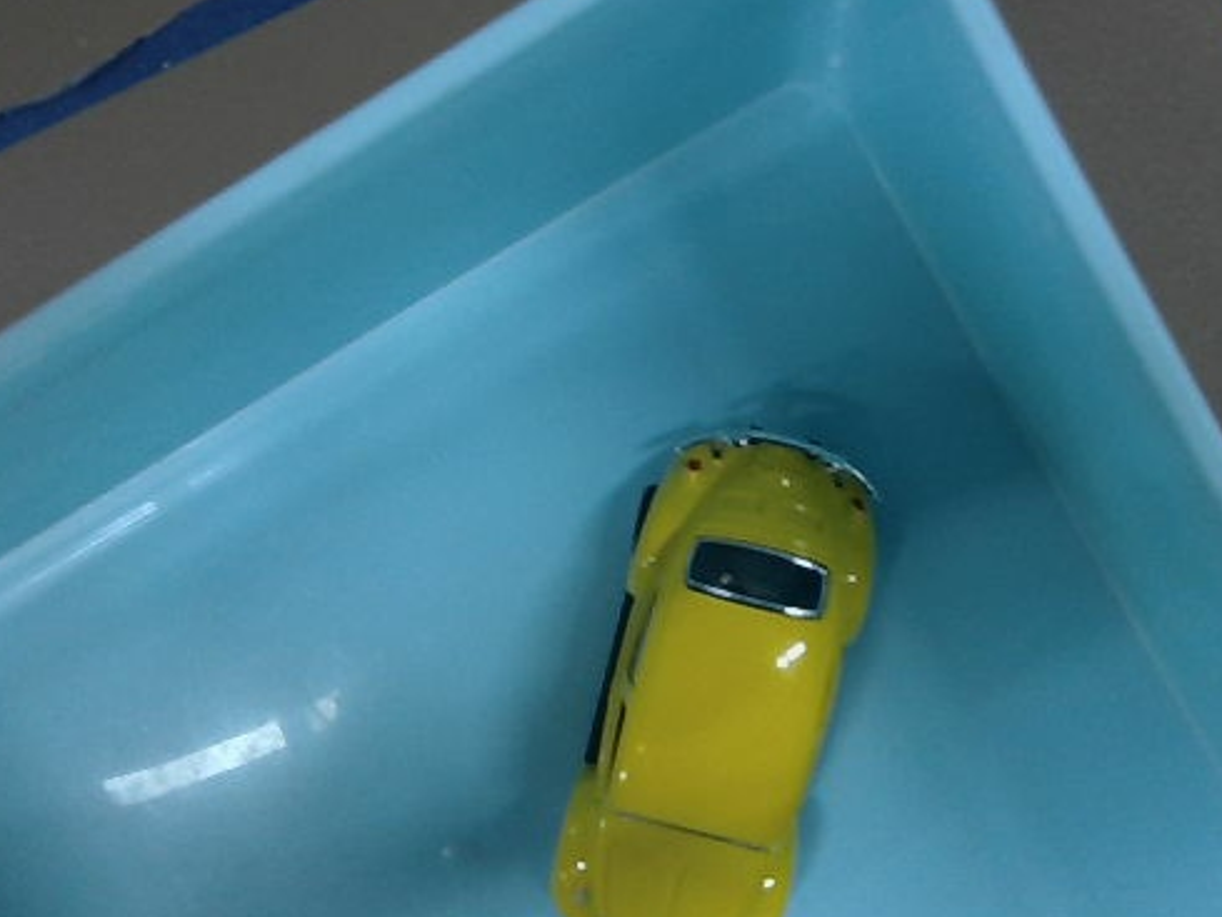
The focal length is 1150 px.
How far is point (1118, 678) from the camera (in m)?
0.24
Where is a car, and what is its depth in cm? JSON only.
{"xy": [745, 603], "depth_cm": 21.2}
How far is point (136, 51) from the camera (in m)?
0.25
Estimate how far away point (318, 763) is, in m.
0.25
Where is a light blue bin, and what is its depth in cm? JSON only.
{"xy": [256, 535], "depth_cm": 24.6}
